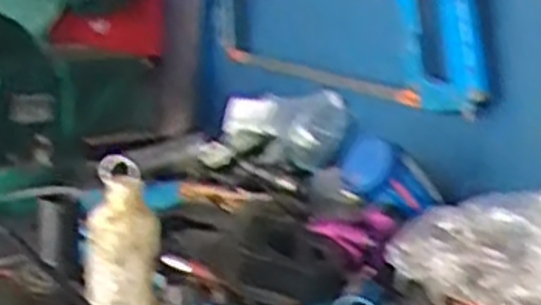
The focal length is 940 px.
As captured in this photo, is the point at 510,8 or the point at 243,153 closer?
the point at 510,8

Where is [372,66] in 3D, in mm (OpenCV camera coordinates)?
(97, -82, 899)

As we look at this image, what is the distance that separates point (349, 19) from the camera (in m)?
0.94

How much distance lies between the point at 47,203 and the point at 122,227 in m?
0.15

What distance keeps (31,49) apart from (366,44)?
12.61 inches

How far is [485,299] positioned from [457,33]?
0.27 metres

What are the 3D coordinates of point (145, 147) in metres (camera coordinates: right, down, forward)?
(-0.130, -0.006, 0.974)

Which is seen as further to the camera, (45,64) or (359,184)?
(45,64)

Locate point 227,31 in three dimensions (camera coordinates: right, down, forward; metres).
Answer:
(-0.050, -0.140, 1.098)

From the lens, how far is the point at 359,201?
0.77m

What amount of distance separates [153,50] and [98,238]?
805 mm

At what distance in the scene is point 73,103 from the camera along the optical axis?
949 millimetres

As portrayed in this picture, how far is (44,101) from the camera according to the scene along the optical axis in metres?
0.93

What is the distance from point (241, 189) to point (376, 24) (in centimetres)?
20.1

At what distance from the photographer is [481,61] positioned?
786 millimetres

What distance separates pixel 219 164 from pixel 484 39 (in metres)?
0.26

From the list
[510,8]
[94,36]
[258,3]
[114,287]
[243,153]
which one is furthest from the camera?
[94,36]

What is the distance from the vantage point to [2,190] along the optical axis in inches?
35.32

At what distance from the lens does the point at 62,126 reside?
0.95 meters

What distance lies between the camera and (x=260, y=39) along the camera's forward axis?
1076mm

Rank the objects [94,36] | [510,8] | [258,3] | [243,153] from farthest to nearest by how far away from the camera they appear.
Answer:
[94,36]
[258,3]
[243,153]
[510,8]

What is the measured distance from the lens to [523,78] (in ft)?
2.52
